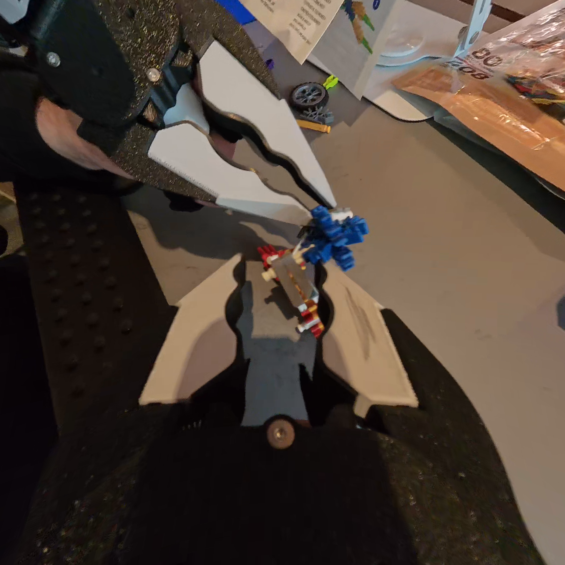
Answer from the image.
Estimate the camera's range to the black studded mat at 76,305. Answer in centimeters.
About 19.5 centimeters.

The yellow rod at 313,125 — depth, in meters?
About 0.259 meters.

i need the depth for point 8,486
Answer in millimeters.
About 181 millimeters.

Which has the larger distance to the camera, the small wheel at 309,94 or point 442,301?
The small wheel at 309,94.

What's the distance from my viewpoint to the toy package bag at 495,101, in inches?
About 8.6 inches.

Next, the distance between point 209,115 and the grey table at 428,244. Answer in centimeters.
About 18.6 centimeters.

